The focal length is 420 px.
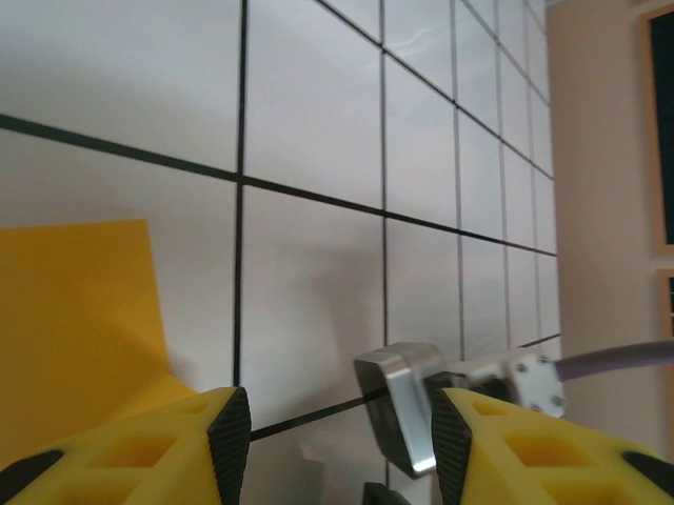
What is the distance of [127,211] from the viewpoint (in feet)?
0.427

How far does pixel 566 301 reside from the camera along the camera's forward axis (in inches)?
22.56

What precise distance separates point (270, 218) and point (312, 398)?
8.2 cm

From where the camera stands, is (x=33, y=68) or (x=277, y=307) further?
(x=277, y=307)

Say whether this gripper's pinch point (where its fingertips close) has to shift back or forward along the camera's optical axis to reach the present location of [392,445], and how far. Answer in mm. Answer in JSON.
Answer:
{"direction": "forward", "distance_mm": 59}

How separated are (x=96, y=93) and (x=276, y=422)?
0.135 m

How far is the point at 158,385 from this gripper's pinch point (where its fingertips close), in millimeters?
71

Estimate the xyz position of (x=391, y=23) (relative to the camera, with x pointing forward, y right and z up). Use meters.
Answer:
(0.257, 0.035, 0.144)

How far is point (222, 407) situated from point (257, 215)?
0.332 ft

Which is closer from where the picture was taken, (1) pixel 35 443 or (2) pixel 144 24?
(1) pixel 35 443

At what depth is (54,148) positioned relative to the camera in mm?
116

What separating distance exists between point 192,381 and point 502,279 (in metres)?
0.310

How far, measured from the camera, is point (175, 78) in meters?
0.145

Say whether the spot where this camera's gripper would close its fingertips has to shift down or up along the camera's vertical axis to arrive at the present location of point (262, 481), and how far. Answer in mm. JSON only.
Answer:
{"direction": "down", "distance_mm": 55}

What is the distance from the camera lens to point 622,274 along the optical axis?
0.541 meters

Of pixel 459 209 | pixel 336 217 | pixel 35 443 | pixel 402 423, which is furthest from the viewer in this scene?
pixel 459 209

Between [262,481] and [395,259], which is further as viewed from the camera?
[395,259]

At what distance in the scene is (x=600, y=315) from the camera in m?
0.551

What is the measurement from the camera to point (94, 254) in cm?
12.2

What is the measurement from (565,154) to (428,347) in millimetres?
558

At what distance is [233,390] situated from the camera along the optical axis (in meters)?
0.086

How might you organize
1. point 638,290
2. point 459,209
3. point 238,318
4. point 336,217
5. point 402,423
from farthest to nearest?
point 638,290
point 459,209
point 336,217
point 238,318
point 402,423

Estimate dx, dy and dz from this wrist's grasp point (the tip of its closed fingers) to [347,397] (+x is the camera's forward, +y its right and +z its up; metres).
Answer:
(0.111, 0.004, -0.036)

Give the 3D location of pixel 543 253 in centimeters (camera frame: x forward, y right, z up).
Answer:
(48.7, 24.5, 0.2)

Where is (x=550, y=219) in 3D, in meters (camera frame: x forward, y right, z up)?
(0.521, 0.271, 0.045)

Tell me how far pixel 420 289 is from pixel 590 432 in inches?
7.73

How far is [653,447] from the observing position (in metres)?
0.512
